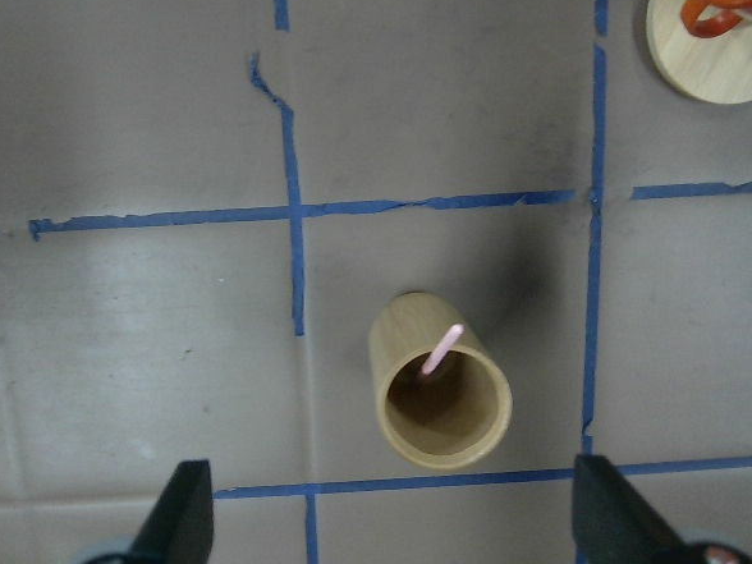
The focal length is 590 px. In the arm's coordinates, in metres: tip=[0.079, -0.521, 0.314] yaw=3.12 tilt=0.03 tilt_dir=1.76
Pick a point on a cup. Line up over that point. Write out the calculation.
Cup: pixel (443, 420)
Going straight down, the gripper lands at: (359, 280)
Offset right in the image ≈ 0.057 m
Offset up in the image ≈ -0.089 m
Image right, in the arm's axes = (cos(yaw), sin(yaw)) = (cos(3.12), sin(3.12)) = (-1.000, 0.022)
Image up, in the arm's axes = (-sin(yaw), cos(yaw)) = (-0.022, -1.000)
Move = offset right × image right + offset up × image up = 0.057 × (-1.000, 0.022) + (-0.089) × (-0.022, -1.000) = (-0.055, 0.090) m
New position = tip + move = (0.079, -0.521) + (-0.055, 0.090) = (0.024, -0.431) m
Length of the move = √((-0.055)² + 0.090²) = 0.105 m
Lined up already (within 0.02 m)? 0.105 ≥ 0.02, so no
